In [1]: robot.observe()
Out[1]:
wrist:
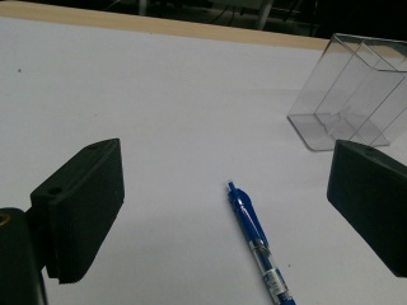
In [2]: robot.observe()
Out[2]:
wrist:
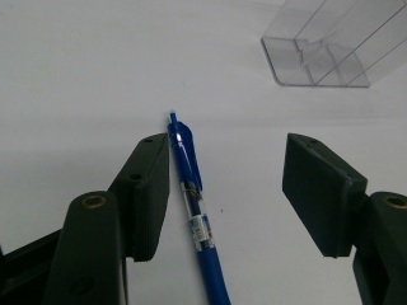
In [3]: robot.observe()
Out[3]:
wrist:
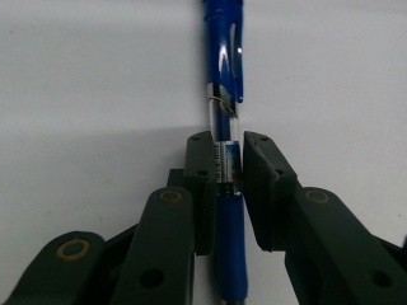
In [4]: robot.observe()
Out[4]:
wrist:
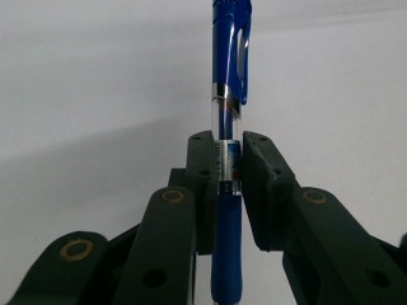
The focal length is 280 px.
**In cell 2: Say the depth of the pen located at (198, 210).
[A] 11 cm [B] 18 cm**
[B] 18 cm

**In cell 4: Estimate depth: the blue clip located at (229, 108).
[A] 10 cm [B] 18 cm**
[A] 10 cm

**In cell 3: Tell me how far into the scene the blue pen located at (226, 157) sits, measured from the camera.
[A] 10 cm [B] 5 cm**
[A] 10 cm

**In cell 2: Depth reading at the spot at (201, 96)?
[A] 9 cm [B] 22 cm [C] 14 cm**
[B] 22 cm

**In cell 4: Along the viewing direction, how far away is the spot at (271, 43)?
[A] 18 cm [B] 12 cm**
[A] 18 cm

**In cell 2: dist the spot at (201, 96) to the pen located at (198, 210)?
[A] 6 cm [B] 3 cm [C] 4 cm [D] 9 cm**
[D] 9 cm

